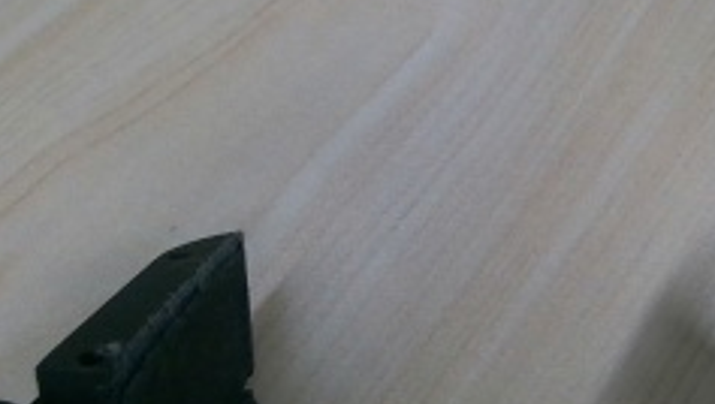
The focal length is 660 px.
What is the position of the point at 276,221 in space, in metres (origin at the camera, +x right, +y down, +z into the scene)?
(-0.013, 0.003, 0.115)

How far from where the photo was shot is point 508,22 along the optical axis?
12.8 centimetres

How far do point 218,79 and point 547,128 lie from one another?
6.2 centimetres

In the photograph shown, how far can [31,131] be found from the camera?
5.01 inches

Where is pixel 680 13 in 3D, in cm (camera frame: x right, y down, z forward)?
(6.4, -3.8, 12.5)

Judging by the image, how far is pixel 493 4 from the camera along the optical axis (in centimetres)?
13.0

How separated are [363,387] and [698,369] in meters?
0.053

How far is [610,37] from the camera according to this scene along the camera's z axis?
0.124m

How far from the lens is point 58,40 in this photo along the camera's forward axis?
135mm

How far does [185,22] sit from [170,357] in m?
0.082

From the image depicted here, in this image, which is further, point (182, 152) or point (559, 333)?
point (182, 152)

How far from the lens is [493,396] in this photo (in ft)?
0.326

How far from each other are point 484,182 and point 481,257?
14mm

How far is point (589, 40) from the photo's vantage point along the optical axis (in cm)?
12.4

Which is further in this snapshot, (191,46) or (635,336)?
(191,46)

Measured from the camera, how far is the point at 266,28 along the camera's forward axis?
13.2cm

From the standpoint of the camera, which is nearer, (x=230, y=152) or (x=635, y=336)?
(x=635, y=336)

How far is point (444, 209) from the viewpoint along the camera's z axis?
11.3cm

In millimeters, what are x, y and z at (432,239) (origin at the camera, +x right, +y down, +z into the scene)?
(13, 6, 111)

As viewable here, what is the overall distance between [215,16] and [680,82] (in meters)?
0.091

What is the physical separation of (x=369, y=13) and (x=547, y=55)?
0.036 m
